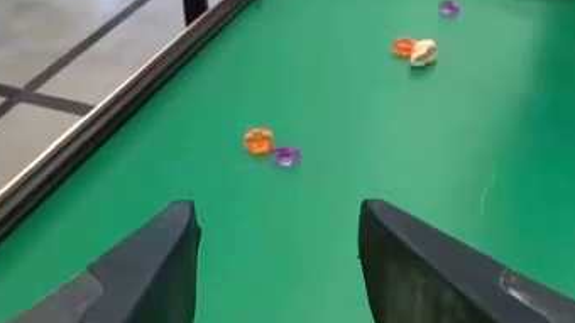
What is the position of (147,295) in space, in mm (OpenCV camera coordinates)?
(-18, 17, 68)

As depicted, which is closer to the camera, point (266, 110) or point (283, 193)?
point (283, 193)

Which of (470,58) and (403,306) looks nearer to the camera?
(403,306)

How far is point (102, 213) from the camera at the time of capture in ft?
1.277

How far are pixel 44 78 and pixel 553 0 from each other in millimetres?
1789

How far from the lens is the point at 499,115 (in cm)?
47.1

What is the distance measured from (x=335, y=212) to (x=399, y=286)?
0.297 m

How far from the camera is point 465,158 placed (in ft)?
1.408

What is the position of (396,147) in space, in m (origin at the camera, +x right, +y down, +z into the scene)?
(0.084, -0.011, 0.440)

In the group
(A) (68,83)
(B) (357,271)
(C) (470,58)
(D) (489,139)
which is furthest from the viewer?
(A) (68,83)

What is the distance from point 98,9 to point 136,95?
7.036 ft

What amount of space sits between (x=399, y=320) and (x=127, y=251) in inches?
1.72

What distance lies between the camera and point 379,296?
0.320 feet

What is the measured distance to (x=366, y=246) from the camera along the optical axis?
0.104m

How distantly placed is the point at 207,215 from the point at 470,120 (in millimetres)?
233

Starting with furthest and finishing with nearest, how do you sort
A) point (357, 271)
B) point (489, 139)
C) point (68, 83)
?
point (68, 83)
point (489, 139)
point (357, 271)

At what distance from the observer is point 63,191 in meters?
0.408

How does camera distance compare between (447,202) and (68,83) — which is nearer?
(447,202)

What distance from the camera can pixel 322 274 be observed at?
0.340 meters

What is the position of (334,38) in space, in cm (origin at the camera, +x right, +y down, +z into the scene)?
(4.8, -13.1, 58.1)

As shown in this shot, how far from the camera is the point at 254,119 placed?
476 millimetres

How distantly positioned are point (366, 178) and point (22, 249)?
0.249 meters

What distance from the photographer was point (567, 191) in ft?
1.309
